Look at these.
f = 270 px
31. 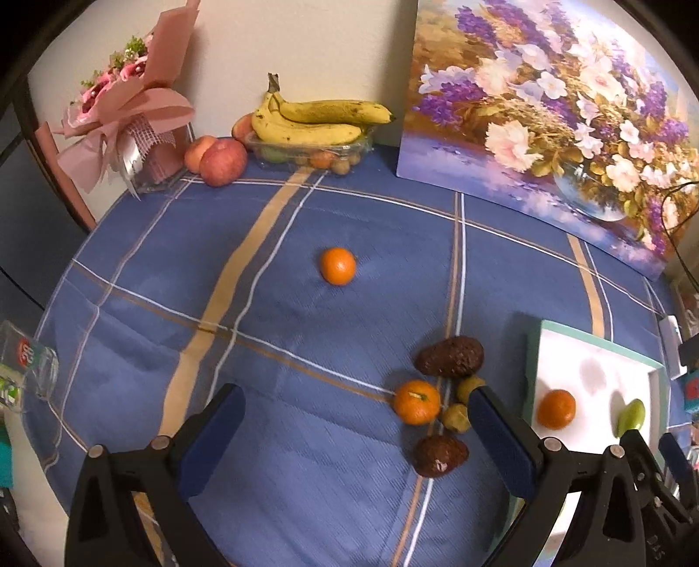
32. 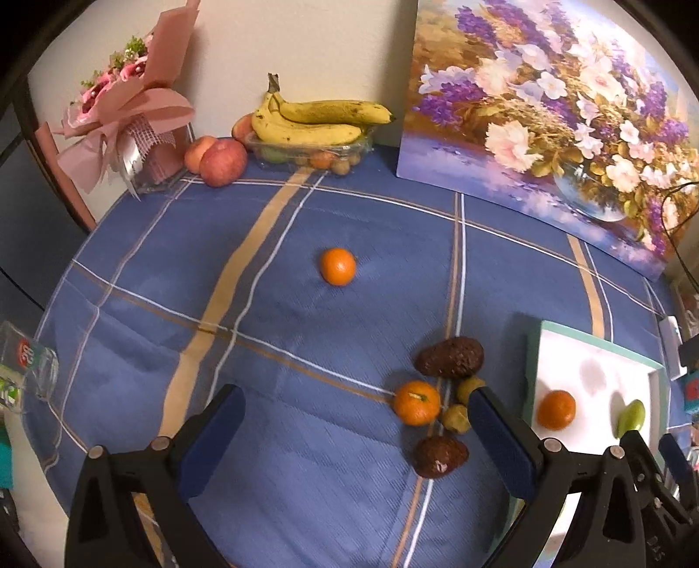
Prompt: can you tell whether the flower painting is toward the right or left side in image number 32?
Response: right

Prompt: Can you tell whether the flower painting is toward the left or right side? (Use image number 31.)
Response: right

